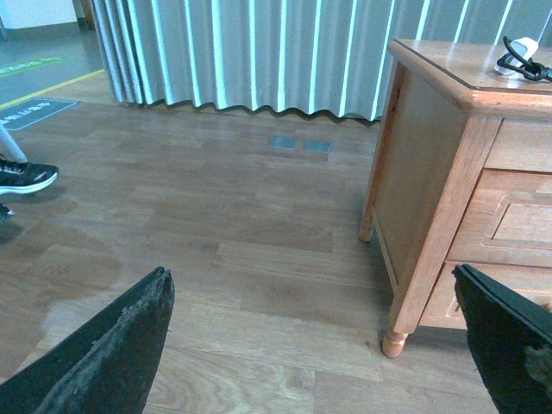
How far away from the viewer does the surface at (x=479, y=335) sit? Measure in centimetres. ~8.7 cm
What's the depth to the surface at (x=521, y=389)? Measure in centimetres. ~7.6 cm
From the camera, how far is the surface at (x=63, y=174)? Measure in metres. ~1.287 m
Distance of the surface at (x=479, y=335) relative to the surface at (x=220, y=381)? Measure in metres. ~0.623 m
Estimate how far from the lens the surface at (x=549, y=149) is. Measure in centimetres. ~40.5 cm
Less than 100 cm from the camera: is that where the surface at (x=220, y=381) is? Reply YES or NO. YES
